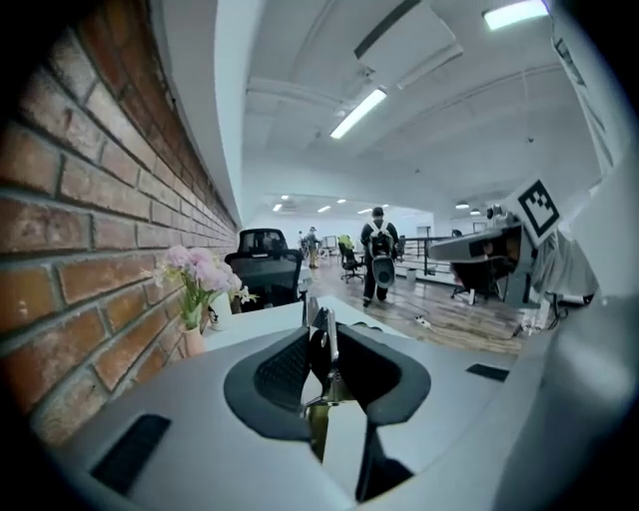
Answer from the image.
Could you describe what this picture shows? A gripper is in the foreground of a bright, open office with a brick wall and flowers on the left, office chairs, and people standing farther back.
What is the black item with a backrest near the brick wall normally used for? Sitting on
depth of the point located at [321, 334] Roughly 10 cm.
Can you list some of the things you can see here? Brick wall, flowers, office chairs, people, ceiling lights, gripper
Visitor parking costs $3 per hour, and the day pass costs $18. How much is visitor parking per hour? $3 per hour
Could you work out the distance between the point at [265, 151] and the point located at [321, 334]? Roughly 333 cm.
